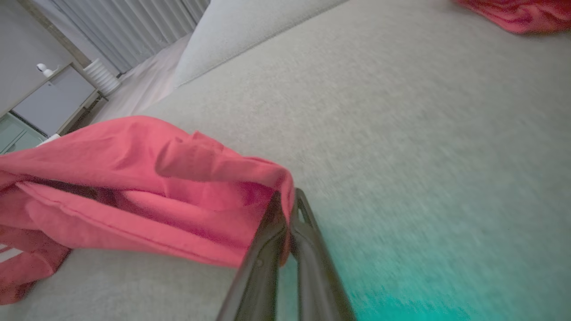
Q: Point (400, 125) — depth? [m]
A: about 0.120 metres
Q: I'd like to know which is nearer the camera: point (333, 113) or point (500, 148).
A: point (500, 148)
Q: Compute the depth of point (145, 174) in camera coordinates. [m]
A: about 0.149 metres
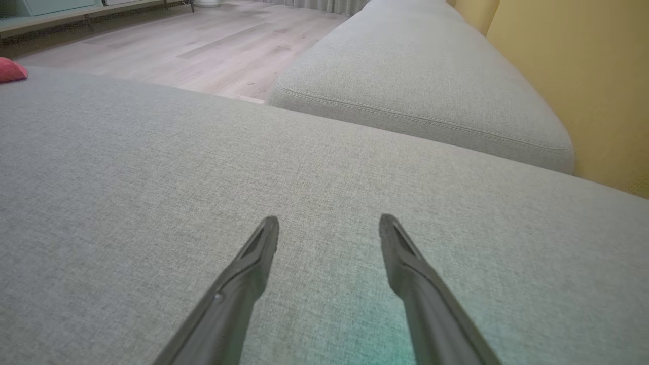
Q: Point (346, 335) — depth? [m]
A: about 0.110 metres
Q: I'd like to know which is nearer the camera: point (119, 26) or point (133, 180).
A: point (133, 180)
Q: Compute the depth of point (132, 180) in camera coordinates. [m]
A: about 0.162 metres
